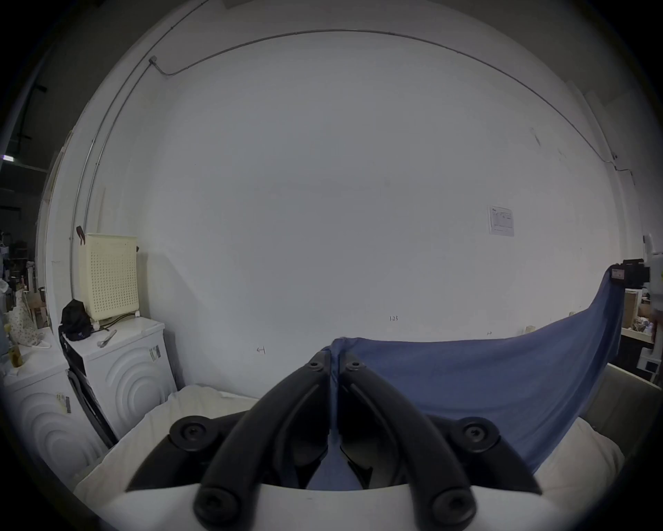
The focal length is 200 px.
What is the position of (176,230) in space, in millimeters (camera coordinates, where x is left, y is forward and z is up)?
(918, 914, 214)

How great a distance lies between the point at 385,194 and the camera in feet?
2.82

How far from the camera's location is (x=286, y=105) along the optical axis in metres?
0.86

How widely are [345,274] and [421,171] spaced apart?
25.35 inches

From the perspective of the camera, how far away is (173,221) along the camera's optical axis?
0.91m

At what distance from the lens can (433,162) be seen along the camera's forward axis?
0.84 meters

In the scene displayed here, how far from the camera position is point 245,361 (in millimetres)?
905

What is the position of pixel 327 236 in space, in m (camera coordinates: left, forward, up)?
(0.020, 0.876, 0.131)

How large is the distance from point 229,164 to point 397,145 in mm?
892

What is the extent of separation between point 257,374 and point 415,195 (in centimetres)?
122.1

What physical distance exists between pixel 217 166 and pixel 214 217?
0.991 ft

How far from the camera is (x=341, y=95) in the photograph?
33.06 inches

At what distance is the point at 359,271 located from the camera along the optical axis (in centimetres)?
87.4

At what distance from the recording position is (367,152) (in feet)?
2.80

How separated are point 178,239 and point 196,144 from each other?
614 millimetres

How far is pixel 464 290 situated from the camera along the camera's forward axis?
852 millimetres

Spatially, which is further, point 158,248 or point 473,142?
point 158,248

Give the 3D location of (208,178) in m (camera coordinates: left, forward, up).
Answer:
(0.689, 0.893, 0.489)

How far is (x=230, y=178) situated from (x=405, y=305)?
3.601 feet
